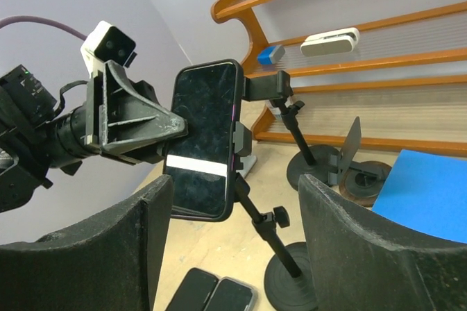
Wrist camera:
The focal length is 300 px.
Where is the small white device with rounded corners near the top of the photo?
On a wooden shelf
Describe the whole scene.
A black robot gripper on the left reaches towards an upright phone-like device held in a black stand on a pale surface. More dark devices lie on the surface, with a second stand and a flat blue object further back. Wooden shelving runs along the back, and the dark fingers of the camera's own gripper show at the bottom.
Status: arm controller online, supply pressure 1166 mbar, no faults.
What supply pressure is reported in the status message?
1166 mbar
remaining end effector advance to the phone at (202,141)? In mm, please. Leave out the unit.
93
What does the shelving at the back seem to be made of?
Wood
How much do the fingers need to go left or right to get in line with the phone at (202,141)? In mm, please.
left 30
